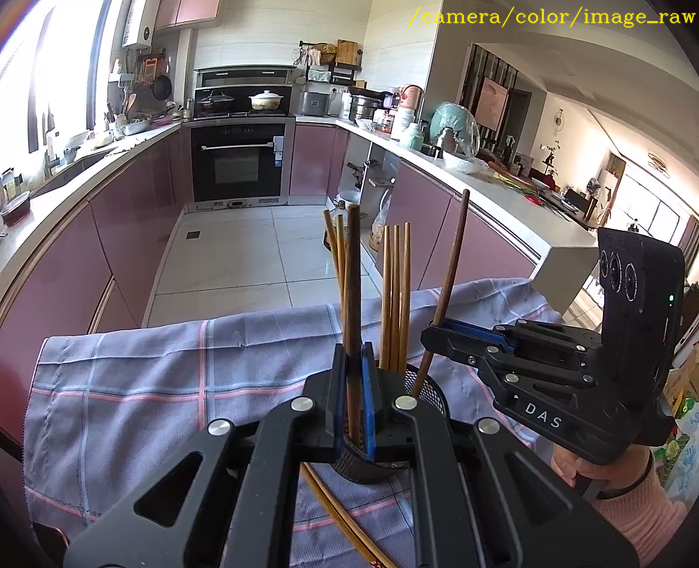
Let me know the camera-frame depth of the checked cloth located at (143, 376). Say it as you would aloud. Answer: Nine inches.
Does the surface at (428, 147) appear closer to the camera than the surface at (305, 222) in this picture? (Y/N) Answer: Y.
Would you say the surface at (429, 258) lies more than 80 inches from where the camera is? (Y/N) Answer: N.
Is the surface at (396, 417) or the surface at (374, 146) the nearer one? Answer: The surface at (396, 417).
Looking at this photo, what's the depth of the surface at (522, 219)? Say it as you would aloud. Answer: Twenty-five inches.
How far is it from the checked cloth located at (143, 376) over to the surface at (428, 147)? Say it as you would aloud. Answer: Sixty-one inches.
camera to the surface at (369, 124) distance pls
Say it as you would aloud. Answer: Fifty-eight inches.
